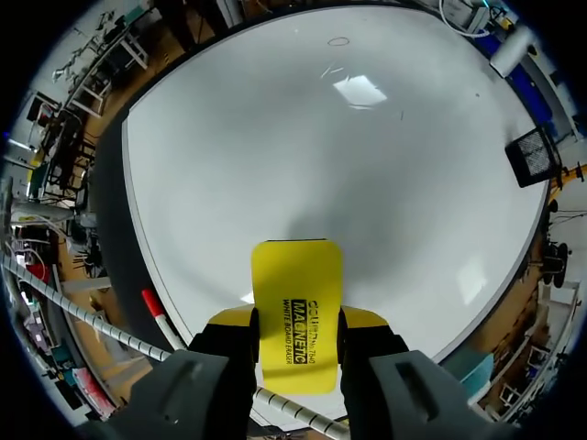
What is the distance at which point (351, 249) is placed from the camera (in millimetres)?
162

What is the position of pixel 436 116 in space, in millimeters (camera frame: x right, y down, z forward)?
(170, -133, 165)

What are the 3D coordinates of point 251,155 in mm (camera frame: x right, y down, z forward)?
(-46, -68, 178)

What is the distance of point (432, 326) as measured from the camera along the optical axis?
14.6 cm

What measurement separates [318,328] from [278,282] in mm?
33

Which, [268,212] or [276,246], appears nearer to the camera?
[276,246]

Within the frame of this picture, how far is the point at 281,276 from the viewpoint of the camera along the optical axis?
9.4cm

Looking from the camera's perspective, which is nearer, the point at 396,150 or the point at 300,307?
the point at 300,307

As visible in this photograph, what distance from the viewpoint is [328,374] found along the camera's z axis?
8.9 cm

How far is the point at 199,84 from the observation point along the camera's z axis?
198mm

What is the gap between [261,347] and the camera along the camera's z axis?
91 millimetres

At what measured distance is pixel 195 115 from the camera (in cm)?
19.1

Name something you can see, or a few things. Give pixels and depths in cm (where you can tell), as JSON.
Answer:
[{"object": "pen cup", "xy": [532, 156]}, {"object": "eraser", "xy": [295, 313], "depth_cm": 9.3}]

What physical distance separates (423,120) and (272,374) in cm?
27.5

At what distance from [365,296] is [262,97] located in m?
0.234

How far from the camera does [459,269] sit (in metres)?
0.149

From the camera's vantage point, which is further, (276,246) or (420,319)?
(420,319)

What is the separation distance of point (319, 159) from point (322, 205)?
0.045 meters
